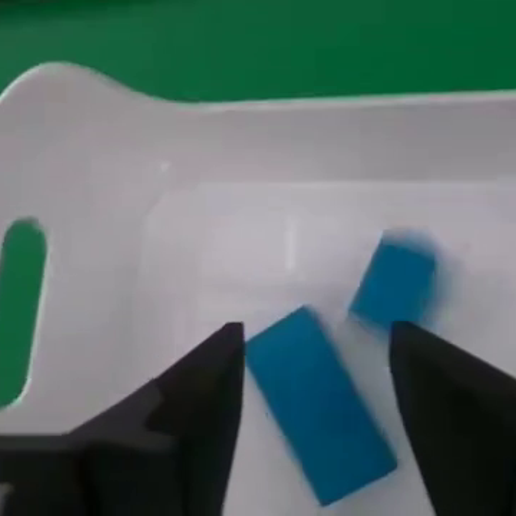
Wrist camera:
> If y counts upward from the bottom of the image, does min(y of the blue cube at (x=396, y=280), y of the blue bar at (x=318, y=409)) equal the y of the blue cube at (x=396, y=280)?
no
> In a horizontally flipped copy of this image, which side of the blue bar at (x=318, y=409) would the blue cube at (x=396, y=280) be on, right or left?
left
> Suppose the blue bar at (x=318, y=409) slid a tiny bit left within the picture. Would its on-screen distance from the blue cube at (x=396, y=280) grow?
yes
